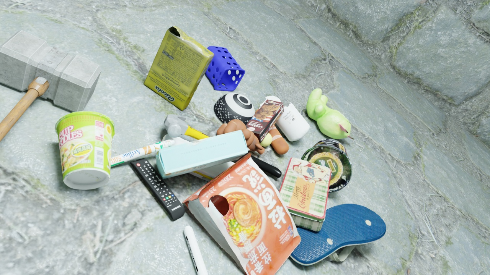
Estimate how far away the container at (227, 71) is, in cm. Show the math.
Opposite edges: (225, 47), (225, 91)
True size ~ 13.3 cm
Size in pixels = 91 - 47 = 44 px
Focal length ~ 350 px
Distance = focal length * true size / size in pixels = 350 * 13.3 / 44 = 105.8 cm
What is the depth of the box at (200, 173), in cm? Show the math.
Opposite edges: (162, 139), (221, 173)
True size ~ 15.1 cm
Size in pixels = sqrt((221 - 162)**2 + (173 - 139)**2) = 68 px
Distance = focal length * true size / size in pixels = 350 * 15.1 / 68 = 77.7 cm
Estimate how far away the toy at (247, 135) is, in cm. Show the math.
Opposite edges: (218, 128), (264, 150)
True size ~ 13.1 cm
Size in pixels = sqrt((264 - 218)**2 + (150 - 128)**2) = 51 px
Distance = focal length * true size / size in pixels = 350 * 13.1 / 51 = 89.9 cm
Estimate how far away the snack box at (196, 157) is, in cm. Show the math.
Opposite edges: (156, 165), (246, 144)
True size ~ 18.5 cm
Size in pixels = sqrt((246 - 156)**2 + (165 - 144)**2) = 92 px
Distance = focal length * true size / size in pixels = 350 * 18.5 / 92 = 70.4 cm
